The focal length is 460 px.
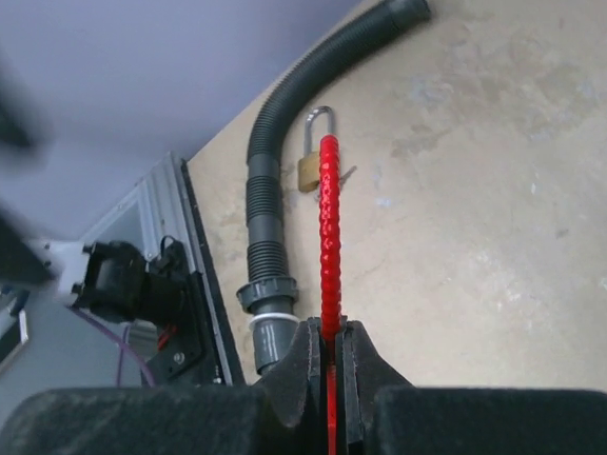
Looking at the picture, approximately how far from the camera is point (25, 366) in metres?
0.841

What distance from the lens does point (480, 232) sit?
1.421 feet

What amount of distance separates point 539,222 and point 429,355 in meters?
0.159

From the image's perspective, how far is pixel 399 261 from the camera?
47.4cm

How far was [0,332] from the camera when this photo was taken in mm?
940

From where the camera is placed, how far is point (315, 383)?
0.291 feet

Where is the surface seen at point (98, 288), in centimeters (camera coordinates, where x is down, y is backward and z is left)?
(6.9, -53.6, 23.1)

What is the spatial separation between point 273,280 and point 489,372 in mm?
236

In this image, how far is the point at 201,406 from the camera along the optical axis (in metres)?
0.033

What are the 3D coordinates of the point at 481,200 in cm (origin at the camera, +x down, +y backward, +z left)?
(-2.7, -44.4, -17.8)

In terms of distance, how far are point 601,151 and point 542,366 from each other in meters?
0.200

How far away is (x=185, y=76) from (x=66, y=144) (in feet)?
0.730

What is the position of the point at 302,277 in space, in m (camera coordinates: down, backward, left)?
(0.060, -0.546, 0.000)

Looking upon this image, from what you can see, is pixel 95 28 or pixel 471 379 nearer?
pixel 471 379

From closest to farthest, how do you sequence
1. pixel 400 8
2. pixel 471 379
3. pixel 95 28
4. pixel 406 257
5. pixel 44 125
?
pixel 471 379 < pixel 406 257 < pixel 400 8 < pixel 95 28 < pixel 44 125

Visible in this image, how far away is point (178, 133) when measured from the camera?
80.6 cm

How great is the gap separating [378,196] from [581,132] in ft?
0.705

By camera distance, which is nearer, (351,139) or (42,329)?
(351,139)

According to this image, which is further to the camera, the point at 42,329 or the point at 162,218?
the point at 42,329

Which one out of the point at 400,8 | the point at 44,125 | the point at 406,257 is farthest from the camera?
the point at 44,125

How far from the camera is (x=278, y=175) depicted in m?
0.615

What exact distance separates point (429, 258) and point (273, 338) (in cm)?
18.0

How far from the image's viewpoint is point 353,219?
53.4 cm
